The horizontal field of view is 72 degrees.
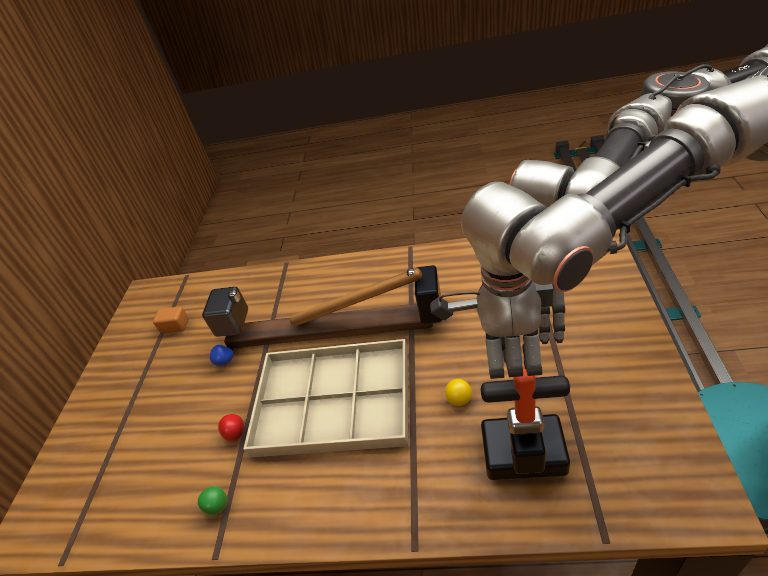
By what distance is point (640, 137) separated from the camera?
0.796 metres

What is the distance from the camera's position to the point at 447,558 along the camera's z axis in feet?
2.781

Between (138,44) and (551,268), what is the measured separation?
3067 millimetres

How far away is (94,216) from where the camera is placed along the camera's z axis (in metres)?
2.340

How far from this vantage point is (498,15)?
4.477 meters

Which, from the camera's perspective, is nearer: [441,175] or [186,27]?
[441,175]

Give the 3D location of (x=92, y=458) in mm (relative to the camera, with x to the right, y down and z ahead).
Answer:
(-619, 362, 1114)

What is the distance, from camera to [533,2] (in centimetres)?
440.0

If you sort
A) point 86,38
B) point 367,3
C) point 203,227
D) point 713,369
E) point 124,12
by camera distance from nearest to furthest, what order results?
1. point 713,369
2. point 86,38
3. point 124,12
4. point 203,227
5. point 367,3

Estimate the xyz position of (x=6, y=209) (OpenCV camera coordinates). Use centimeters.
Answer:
(-135.5, -28.2, 188.3)

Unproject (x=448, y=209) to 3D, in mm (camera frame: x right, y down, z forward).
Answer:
(360, -439, 2931)

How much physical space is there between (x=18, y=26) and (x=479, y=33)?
360.8cm

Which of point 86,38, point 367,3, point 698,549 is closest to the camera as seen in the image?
point 698,549

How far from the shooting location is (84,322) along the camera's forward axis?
7.226 feet

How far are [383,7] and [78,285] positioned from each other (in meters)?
3.518

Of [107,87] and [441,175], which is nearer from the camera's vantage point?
[107,87]

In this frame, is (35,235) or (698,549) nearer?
(698,549)

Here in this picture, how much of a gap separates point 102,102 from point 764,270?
3059mm

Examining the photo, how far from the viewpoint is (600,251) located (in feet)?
1.671

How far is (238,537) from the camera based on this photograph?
932 millimetres

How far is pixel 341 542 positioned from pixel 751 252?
226.8cm

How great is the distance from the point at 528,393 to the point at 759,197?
245.7 centimetres

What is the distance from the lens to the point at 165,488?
1030mm
